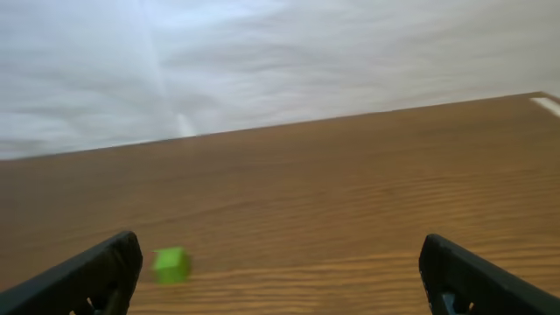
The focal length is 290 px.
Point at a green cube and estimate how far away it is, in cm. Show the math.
Location: (171, 263)
Endpoints: (168, 249), (172, 283)
Size in the image = √((172 − 168)² + (283 − 249)²) = 34 px
True size ≈ 3.7 cm
Depth = focal length × true size ÷ size in the image = 290 × 3.7 ÷ 34 = 31.6 cm
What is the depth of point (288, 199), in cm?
41.1
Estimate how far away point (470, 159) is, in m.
0.433
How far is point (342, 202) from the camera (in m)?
0.389
